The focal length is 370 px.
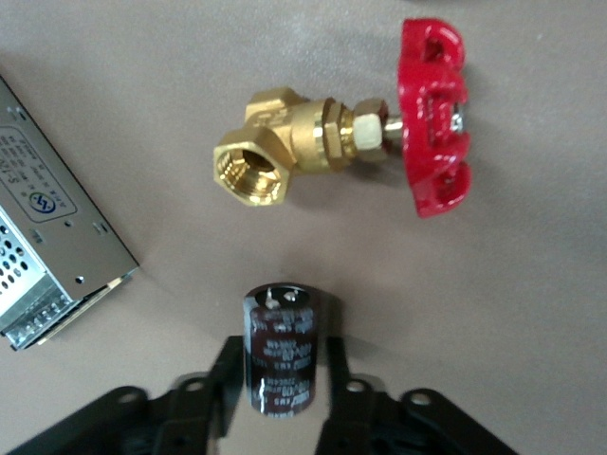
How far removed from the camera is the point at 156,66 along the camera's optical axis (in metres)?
0.148

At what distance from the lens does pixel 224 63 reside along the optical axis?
0.459ft

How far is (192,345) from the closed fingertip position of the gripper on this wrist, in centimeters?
5.3

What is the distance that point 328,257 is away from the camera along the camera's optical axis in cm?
15.0

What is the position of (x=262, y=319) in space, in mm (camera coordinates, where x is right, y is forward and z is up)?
(-16, 133, -32)

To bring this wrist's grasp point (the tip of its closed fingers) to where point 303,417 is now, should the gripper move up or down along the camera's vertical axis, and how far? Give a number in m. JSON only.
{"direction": "down", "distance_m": 0.029}

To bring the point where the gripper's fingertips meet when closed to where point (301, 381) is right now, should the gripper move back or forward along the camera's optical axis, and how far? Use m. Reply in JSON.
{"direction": "back", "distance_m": 0.024}

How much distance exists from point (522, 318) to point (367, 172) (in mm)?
78

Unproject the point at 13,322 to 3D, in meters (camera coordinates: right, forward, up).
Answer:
(-0.147, 0.183, -0.046)

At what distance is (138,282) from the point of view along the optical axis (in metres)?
0.185

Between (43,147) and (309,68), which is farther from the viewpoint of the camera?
(43,147)

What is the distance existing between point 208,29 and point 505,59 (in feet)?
0.343

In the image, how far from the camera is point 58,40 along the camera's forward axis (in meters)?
0.158

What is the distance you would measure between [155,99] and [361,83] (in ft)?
0.284

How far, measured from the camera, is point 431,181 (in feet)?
0.283

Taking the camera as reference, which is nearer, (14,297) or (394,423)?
(394,423)

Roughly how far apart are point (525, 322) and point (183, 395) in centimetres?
12.2

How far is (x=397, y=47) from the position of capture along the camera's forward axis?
12.1 centimetres

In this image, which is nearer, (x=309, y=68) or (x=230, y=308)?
(x=309, y=68)

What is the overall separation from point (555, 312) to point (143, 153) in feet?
0.578

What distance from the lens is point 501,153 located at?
0.121 meters

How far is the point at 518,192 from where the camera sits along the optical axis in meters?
0.123

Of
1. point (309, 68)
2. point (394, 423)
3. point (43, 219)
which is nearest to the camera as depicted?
point (394, 423)

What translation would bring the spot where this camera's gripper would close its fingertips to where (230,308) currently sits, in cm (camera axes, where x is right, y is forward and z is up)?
(-2.5, 0.8, 2.6)

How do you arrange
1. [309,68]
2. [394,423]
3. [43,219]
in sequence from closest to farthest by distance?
[394,423] → [309,68] → [43,219]

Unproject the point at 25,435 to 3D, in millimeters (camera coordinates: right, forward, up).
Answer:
(-200, 260, -145)

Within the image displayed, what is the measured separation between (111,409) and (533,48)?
163 millimetres
